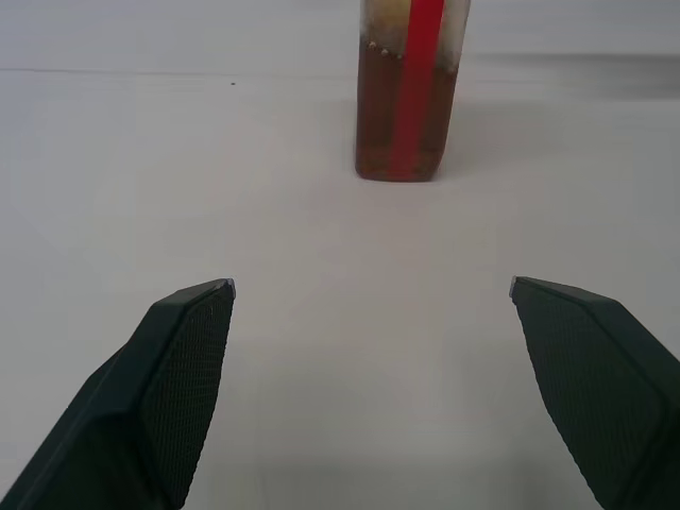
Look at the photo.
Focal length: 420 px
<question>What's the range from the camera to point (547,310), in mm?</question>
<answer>87mm</answer>
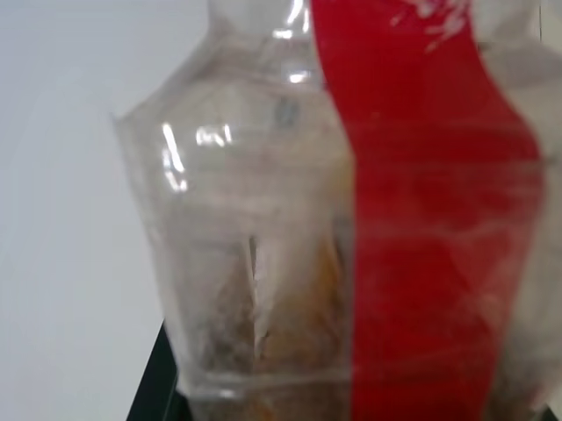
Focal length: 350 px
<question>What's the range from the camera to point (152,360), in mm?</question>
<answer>71mm</answer>
